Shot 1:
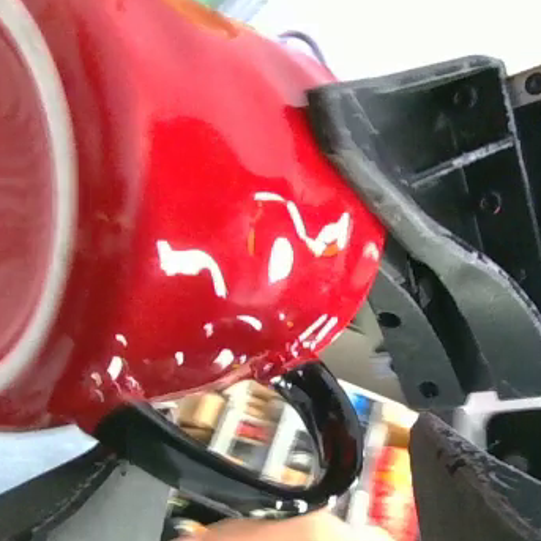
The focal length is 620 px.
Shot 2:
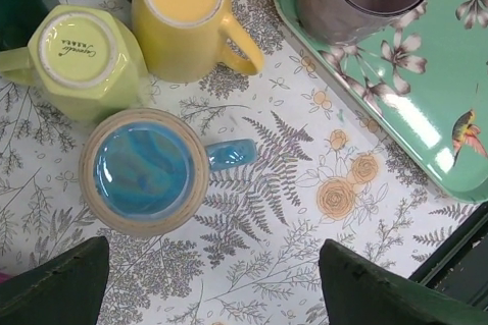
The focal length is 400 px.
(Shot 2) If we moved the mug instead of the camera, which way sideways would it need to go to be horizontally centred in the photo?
right
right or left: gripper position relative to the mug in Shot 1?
right
